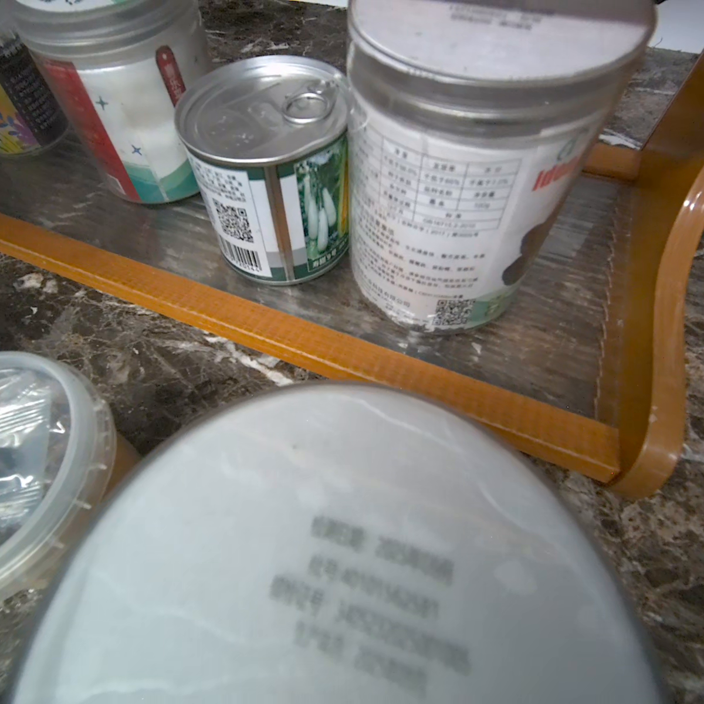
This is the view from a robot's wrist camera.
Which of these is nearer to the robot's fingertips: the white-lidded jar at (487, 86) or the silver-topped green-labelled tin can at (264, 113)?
the white-lidded jar

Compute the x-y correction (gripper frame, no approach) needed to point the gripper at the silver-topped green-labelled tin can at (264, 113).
1.1 inches to the left; 4.0 inches up

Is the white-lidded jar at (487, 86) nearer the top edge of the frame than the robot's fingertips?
yes

